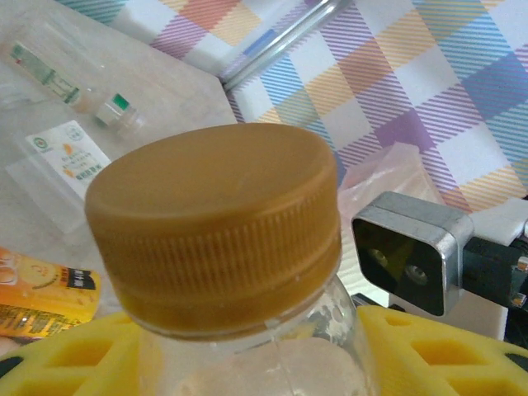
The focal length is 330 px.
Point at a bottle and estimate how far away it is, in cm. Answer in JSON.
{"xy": [213, 222], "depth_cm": 4.9}
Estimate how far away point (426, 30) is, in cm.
62.5
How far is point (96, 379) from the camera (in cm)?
5.6
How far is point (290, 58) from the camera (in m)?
0.768
